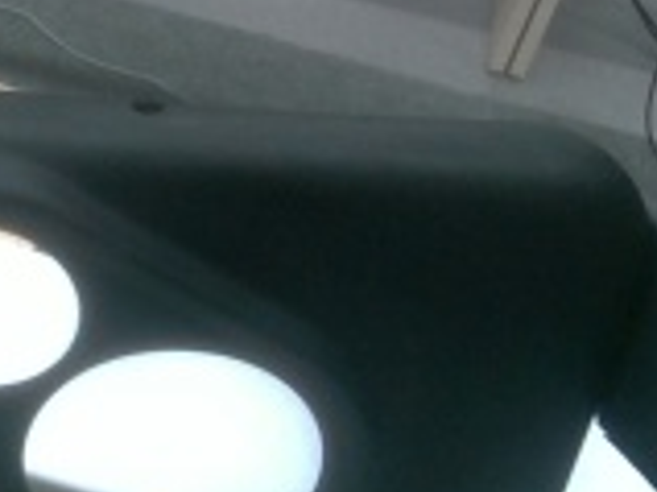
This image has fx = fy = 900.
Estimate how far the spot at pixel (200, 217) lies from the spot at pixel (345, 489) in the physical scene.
3.4 cm
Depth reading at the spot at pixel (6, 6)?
143.8 cm
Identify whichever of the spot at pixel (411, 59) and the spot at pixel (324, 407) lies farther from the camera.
The spot at pixel (411, 59)
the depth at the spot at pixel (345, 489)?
9.6 cm
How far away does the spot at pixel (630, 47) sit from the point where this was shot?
176.0 cm
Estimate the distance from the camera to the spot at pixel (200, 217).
7.9 cm
